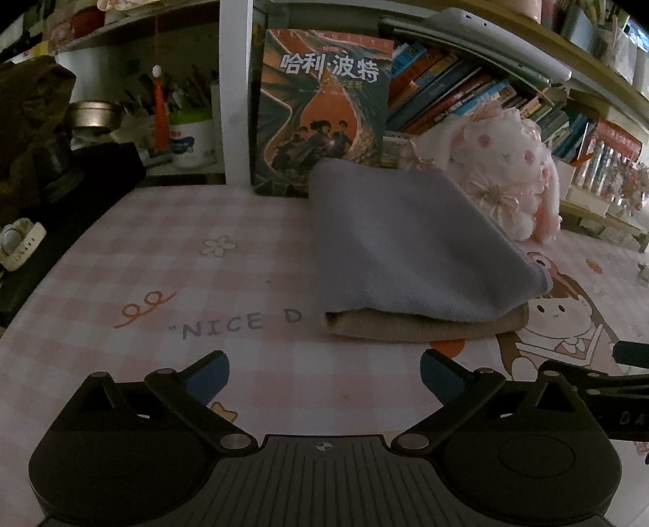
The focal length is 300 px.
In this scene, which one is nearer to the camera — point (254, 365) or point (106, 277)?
point (254, 365)

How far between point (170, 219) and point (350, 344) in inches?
10.66

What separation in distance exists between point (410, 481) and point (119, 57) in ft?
2.875

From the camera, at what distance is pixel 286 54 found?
300mm

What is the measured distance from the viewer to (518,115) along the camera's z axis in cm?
28.6

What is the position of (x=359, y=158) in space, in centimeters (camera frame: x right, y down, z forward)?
(4.2, -14.8, 34.9)

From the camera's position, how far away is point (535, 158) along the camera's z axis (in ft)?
0.978

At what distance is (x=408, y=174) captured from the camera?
33.1cm

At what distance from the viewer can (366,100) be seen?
1.061 feet

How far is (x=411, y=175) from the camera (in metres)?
0.330

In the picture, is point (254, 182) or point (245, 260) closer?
point (245, 260)

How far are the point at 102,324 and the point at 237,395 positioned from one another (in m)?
0.142

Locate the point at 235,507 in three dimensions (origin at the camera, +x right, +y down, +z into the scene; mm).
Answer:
(-16, 40, 40)

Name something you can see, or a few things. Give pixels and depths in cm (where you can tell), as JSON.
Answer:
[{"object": "pink checked table mat", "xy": [203, 284], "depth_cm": 25.7}, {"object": "folded grey-lilac cloth", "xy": [406, 243], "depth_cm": 23.0}, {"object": "watch", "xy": [18, 243]}, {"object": "Harry Potter book", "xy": [321, 110], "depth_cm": 33.0}, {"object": "metal bowl", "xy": [93, 116], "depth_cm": 35.5}, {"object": "folded tan cloth", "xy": [422, 326], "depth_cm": 21.2}]

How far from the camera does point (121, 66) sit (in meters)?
0.475

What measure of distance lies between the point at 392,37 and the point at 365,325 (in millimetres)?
433

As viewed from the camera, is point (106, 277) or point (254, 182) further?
point (254, 182)

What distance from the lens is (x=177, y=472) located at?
0.046 metres
